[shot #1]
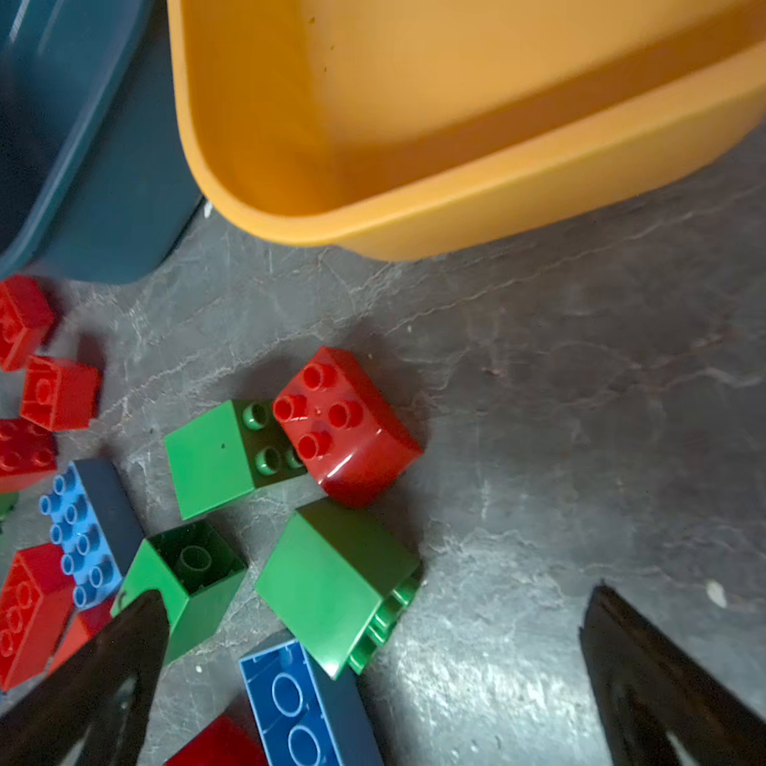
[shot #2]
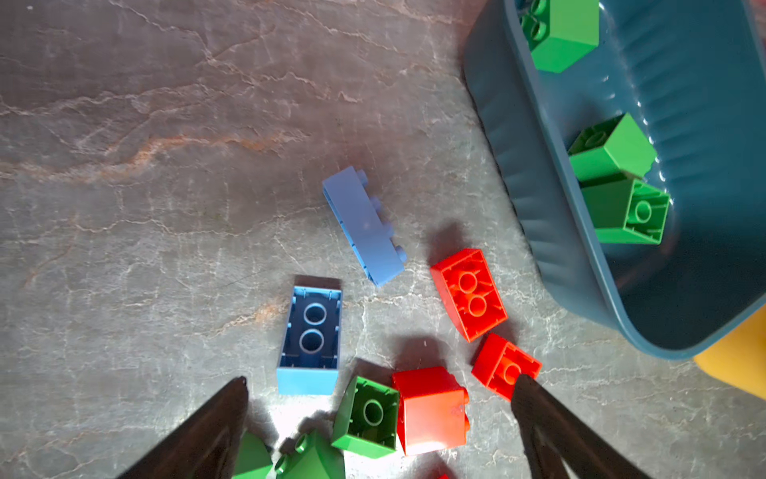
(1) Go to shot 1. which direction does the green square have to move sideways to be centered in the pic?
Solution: right
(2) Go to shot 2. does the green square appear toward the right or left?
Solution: right
